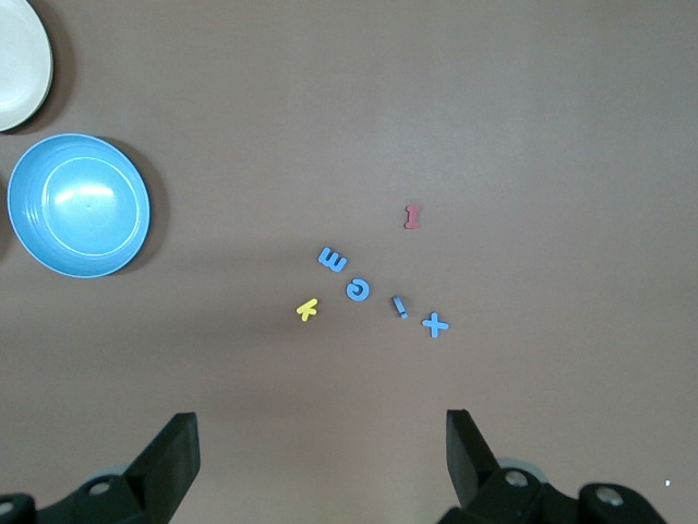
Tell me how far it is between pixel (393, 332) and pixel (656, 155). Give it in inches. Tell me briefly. The actual distance between pixel (393, 332) and pixel (656, 155) is close to 17.2 inches.
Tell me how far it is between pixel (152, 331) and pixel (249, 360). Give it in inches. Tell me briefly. The actual distance between pixel (152, 331) and pixel (249, 360) is close to 6.0 inches.
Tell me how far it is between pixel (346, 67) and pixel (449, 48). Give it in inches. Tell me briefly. The actual distance between pixel (346, 67) and pixel (449, 48) is close to 5.5 inches.
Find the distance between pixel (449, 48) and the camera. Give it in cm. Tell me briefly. From where the picture was taken, pixel (449, 48) is about 55.7 centimeters away.
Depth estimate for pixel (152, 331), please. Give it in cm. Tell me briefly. The distance between the lens and pixel (152, 331) is 63.2 centimeters.
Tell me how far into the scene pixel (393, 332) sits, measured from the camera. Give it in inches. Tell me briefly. Pixel (393, 332) sits 24.5 inches from the camera.
